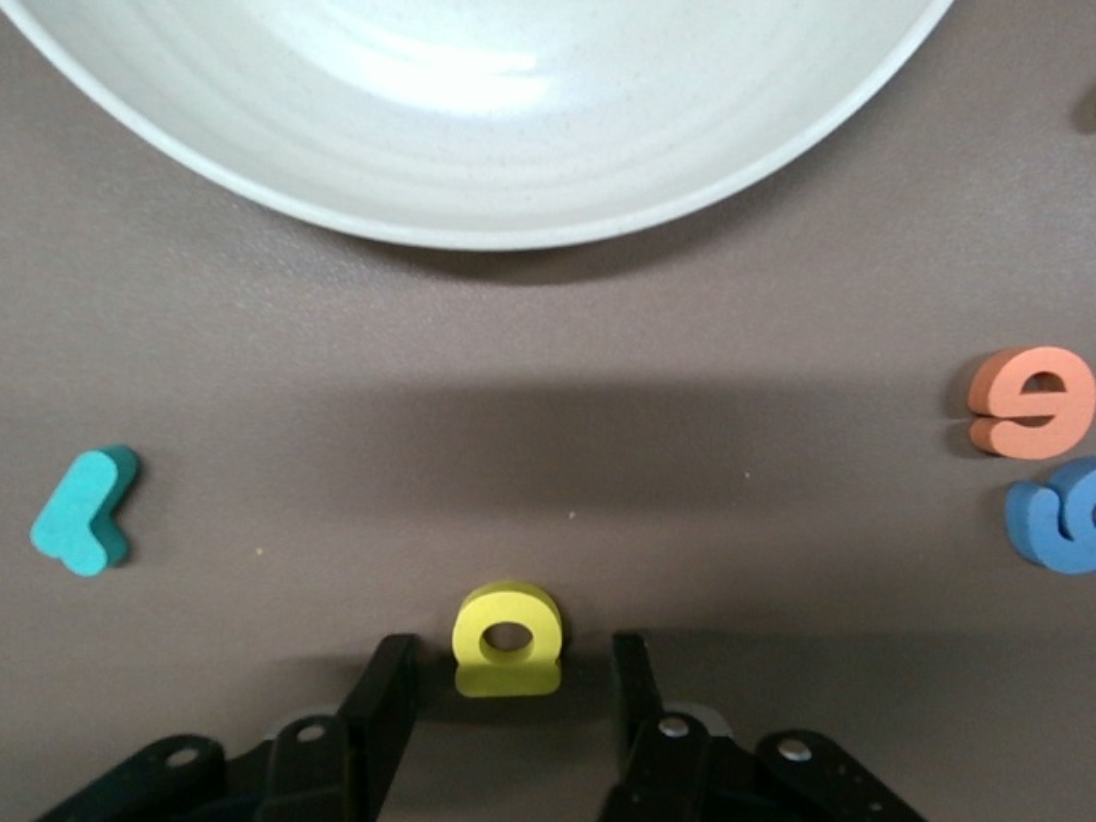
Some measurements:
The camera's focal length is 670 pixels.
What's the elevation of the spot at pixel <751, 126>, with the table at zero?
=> roughly 1.8 centimetres
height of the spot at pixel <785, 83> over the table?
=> roughly 1.6 centimetres
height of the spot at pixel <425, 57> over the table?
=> roughly 0.0 centimetres
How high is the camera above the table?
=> roughly 14.8 centimetres
